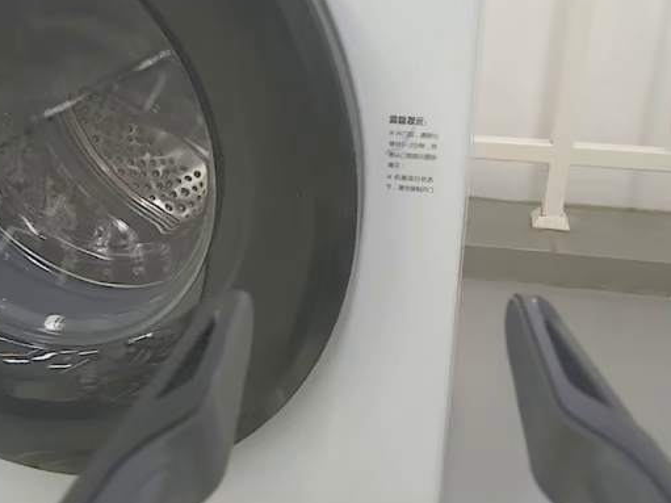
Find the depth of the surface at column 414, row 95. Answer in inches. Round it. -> The surface at column 414, row 95 sits about 14 in away.
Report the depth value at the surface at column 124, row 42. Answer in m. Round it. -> The camera is 0.41 m from the surface at column 124, row 42.
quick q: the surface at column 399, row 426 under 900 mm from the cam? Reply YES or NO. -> YES.
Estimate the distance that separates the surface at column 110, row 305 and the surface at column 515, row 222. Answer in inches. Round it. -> It's about 36 in.
